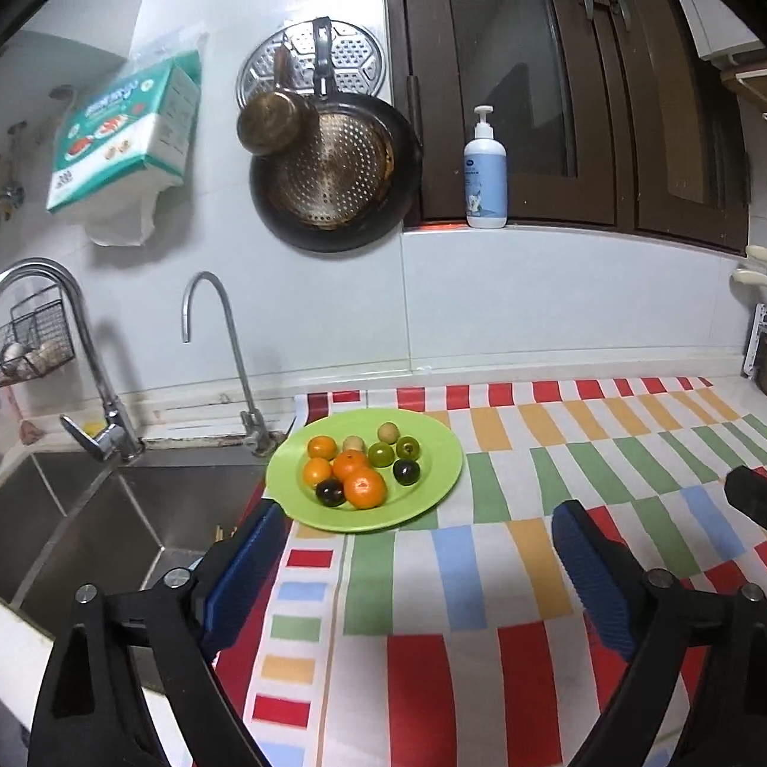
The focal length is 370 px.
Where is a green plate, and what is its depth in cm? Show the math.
Pixel: (440, 452)
Endpoints: (267, 484), (462, 456)
Apparent size = sqrt((462 - 267)**2 + (484 - 456)**2) = 197 px
Actual size ~ 21.4 cm
Distance = focal length * actual size / apparent size = 370 * 21.4 / 197 = 40.2 cm
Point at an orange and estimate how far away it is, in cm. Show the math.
Pixel: (364, 489)
Endpoints: (359, 469), (370, 508)
Apparent size = sqrt((370 - 359)**2 + (508 - 469)**2) = 41 px
Actual size ~ 3.9 cm
Distance = focal length * actual size / apparent size = 370 * 3.9 / 41 = 35.2 cm
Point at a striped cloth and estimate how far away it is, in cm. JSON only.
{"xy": [440, 643], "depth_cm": 22.1}
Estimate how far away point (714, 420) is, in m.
0.435
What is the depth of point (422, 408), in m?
0.528
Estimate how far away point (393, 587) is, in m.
0.268
